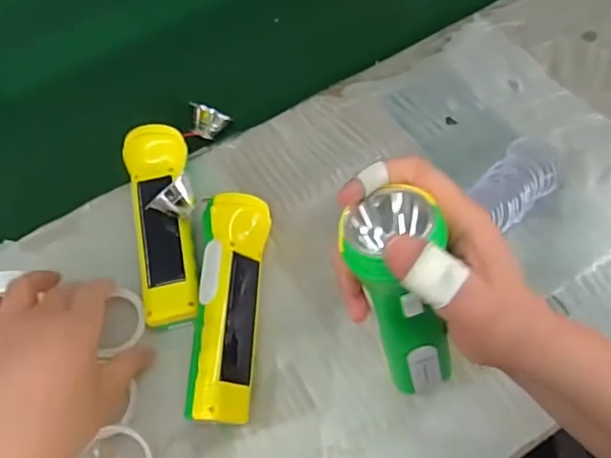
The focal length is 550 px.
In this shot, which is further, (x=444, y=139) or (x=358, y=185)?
(x=444, y=139)

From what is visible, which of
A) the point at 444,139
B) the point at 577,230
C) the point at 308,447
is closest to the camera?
the point at 308,447

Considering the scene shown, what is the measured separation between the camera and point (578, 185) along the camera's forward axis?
1.502ft

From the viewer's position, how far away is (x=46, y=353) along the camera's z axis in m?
0.307

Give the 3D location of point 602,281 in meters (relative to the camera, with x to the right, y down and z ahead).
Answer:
(0.225, 0.040, 0.412)

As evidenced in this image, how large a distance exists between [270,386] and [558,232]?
0.852 ft

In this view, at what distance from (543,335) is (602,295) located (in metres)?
0.161

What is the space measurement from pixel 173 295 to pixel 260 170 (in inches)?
5.42

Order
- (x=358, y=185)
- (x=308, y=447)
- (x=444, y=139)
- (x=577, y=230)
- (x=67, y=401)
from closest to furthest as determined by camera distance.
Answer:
(x=358, y=185), (x=67, y=401), (x=308, y=447), (x=577, y=230), (x=444, y=139)

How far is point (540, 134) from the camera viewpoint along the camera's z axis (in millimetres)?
478

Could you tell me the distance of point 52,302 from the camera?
0.360 m

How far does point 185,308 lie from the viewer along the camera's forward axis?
399mm

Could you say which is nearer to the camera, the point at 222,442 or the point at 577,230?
the point at 222,442

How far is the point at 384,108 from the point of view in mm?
504

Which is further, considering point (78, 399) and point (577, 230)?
point (577, 230)

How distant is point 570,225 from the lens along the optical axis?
44.3cm

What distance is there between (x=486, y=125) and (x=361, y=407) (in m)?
0.269

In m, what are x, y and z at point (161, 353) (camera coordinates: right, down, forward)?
(-0.107, 0.092, 0.409)

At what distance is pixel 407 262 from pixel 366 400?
0.179m

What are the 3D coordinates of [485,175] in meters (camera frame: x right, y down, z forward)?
(0.152, -0.046, 0.461)

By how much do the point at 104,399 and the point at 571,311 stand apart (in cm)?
32.8

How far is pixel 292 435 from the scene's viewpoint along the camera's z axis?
38.0cm

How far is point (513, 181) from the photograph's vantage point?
44.7 centimetres
